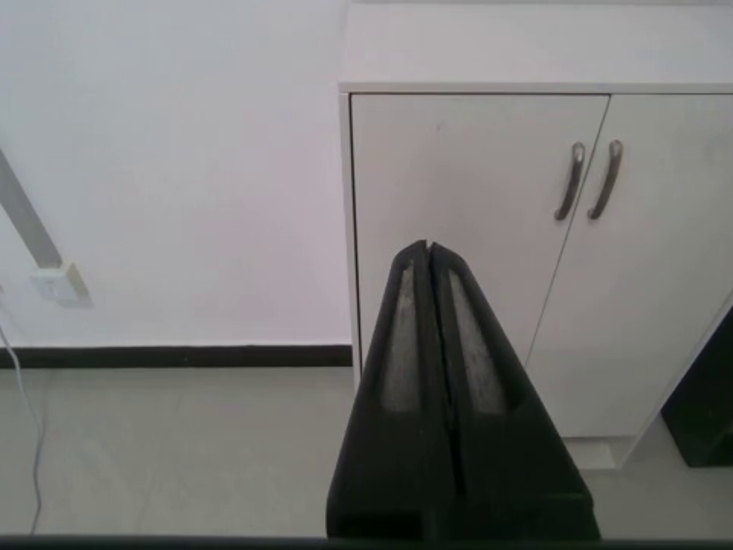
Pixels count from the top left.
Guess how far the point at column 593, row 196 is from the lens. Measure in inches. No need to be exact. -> 23 in
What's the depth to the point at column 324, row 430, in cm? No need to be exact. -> 115 cm
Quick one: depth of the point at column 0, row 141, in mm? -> 881 mm
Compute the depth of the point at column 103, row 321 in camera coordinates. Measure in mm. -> 1175 mm
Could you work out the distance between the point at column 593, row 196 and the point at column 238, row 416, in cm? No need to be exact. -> 92 cm
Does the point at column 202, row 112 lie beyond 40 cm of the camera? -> yes
